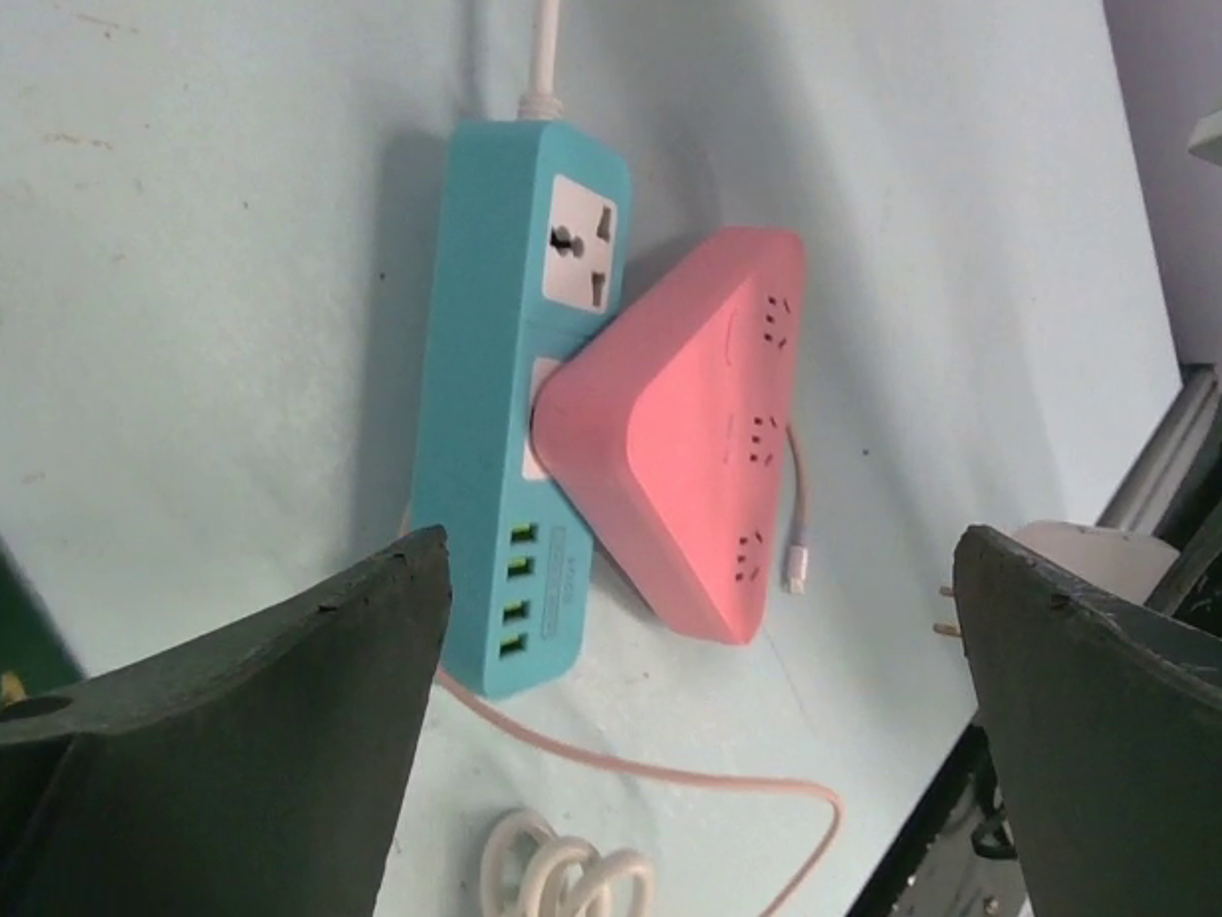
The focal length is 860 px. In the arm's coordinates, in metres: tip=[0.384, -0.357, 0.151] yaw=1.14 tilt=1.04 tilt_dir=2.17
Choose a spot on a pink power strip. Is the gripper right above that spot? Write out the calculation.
Pink power strip: at (665, 405)
Spot straight below the gripper: (441, 499)
Offset right in the image: about 0.049 m
Offset up in the image: about 0.026 m
Image right, in the arm's axes = (cos(yaw), sin(yaw)) = (cos(1.14), sin(1.14)) = (0.418, 0.909)
Image up, in the arm's axes = (-sin(yaw), cos(yaw)) = (-0.909, 0.418)
Move = offset right * image right + offset up * image up = 0.049 * (0.418, 0.909) + 0.026 * (-0.909, 0.418) = (-0.003, 0.055) m
New position = tip + move = (0.384, -0.357) + (-0.003, 0.055) = (0.381, -0.302) m
Length of the move = sqrt((-0.003)^2 + 0.055^2) = 0.055 m
Lined up (within 0.02 m)? 0.055 >= 0.02, so no
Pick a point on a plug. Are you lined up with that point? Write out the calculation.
Plug: at (526, 296)
Spot straight below the gripper: (441, 499)
Offset right in the image: about 0.015 m
Offset up in the image: about 0.054 m
Image right, in the arm's axes = (cos(yaw), sin(yaw)) = (cos(1.14), sin(1.14)) = (0.418, 0.909)
Image up, in the arm's axes = (-sin(yaw), cos(yaw)) = (-0.909, 0.418)
Move = offset right * image right + offset up * image up = 0.015 * (0.418, 0.909) + 0.054 * (-0.909, 0.418) = (-0.043, 0.036) m
New position = tip + move = (0.384, -0.357) + (-0.043, 0.036) = (0.341, -0.321) m
Length of the move = sqrt((-0.043)^2 + 0.036^2) = 0.056 m
Lined up (within 0.02 m)? 0.056 >= 0.02, so no
